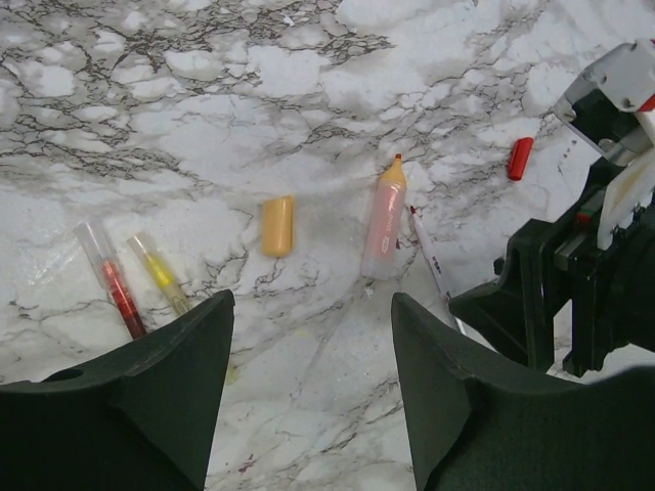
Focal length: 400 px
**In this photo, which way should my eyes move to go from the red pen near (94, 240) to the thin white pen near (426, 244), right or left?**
Right.

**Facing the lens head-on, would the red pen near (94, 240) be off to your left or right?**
Right.

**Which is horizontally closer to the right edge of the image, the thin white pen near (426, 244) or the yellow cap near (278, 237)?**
The thin white pen.

